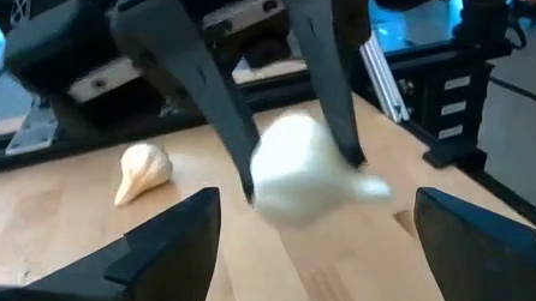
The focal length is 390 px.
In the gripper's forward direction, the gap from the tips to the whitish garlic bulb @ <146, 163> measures 0.243 m.
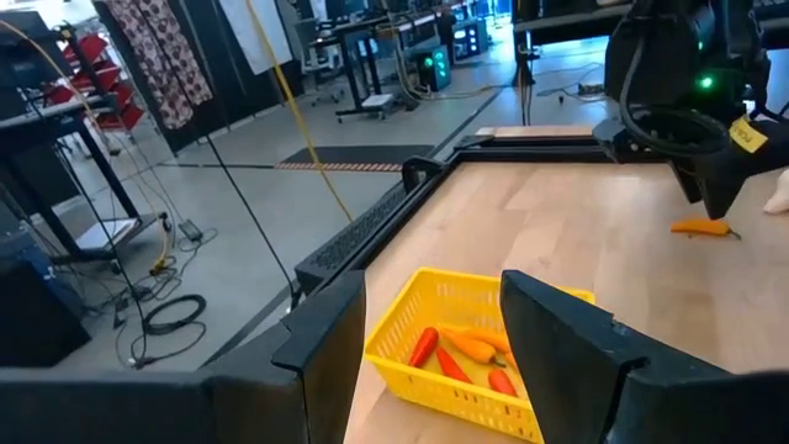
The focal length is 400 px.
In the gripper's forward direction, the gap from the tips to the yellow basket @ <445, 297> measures 0.226 m.
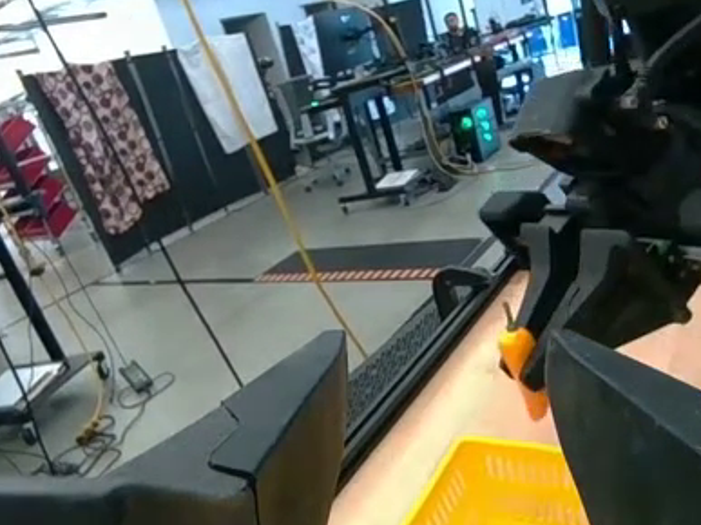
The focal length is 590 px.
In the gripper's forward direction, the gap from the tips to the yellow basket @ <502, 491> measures 0.202 m.
